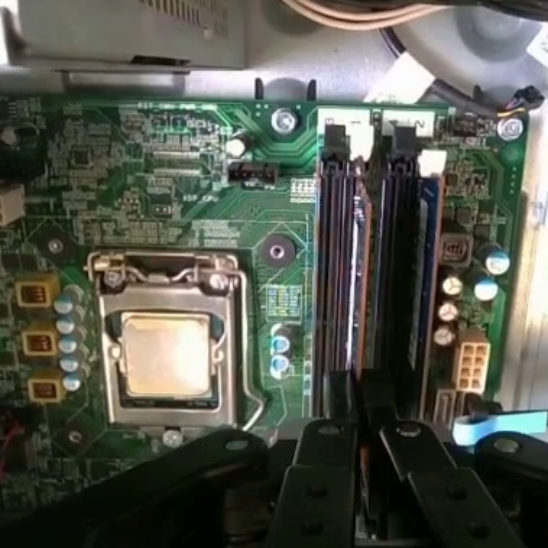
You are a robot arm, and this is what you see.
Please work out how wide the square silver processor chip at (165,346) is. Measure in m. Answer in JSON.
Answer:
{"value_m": 0.030}
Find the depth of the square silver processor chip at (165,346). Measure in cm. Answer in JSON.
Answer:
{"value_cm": 19.7}
